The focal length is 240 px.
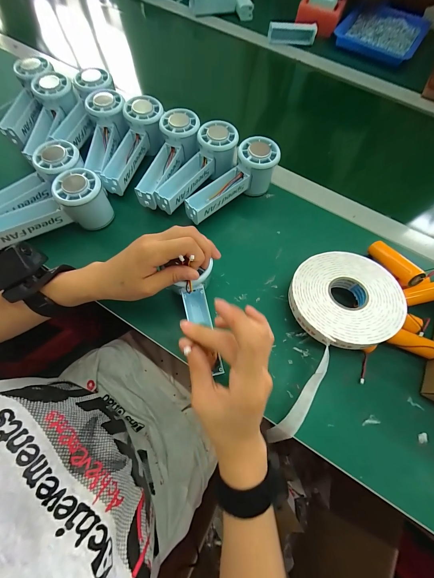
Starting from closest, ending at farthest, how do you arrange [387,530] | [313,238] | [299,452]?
[313,238], [387,530], [299,452]

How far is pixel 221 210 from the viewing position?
1.123ft

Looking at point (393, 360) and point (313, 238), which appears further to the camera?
point (313, 238)

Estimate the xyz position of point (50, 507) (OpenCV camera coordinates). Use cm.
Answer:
(-12.1, 15.9, 17.1)

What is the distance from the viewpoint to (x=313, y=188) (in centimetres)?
39.1

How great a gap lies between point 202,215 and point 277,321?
17.2 centimetres

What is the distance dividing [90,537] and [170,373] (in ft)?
0.873

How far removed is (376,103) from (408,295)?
0.725 m

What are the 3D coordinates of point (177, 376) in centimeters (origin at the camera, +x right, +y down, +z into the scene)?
(-7.2, 15.9, 42.8)

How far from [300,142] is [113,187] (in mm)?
907

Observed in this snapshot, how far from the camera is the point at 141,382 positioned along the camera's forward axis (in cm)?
39.9

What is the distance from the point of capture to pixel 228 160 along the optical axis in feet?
1.134

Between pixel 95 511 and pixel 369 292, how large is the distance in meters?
0.322

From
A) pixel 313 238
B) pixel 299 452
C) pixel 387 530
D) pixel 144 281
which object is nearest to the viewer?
pixel 144 281

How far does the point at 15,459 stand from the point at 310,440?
0.261 m

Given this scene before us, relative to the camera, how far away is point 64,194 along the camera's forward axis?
0.287 m

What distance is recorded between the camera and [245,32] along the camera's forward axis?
22.92 inches

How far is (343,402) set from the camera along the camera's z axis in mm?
262

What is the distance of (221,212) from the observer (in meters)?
0.344

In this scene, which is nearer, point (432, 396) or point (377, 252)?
point (432, 396)

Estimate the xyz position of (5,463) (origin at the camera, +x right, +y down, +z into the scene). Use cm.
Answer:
(-15.5, 12.8, 17.3)

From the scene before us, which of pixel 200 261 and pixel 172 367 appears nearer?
pixel 200 261

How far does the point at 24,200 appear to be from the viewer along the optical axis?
31.2 centimetres
